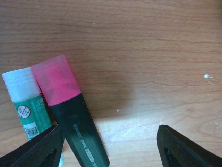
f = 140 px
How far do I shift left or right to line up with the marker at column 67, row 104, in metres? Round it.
Left: 0.03 m.

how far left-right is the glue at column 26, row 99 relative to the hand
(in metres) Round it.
Left: 0.06 m.

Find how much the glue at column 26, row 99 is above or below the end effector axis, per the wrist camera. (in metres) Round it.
Up: 0.02 m.

